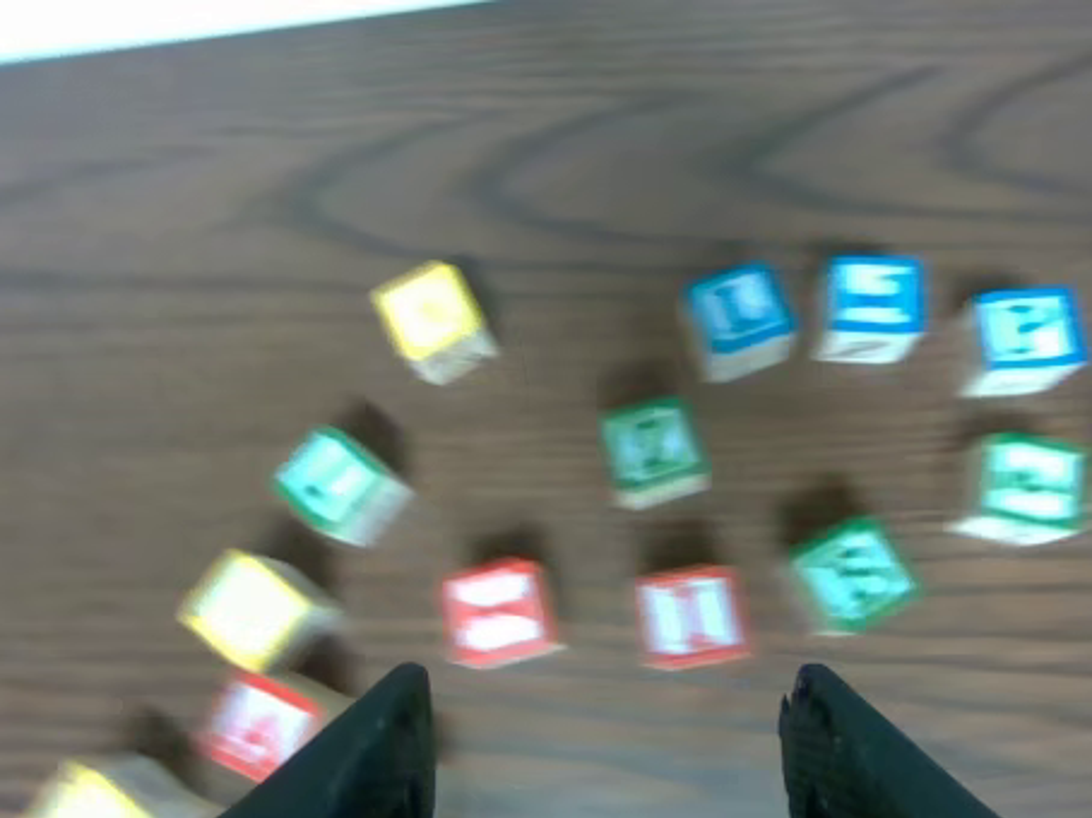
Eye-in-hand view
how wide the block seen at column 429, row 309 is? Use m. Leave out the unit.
0.035
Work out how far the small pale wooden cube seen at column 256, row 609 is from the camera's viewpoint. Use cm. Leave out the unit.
26.8
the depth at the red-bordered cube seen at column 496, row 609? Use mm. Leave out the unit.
262
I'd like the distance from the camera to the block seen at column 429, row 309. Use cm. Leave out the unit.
29.2
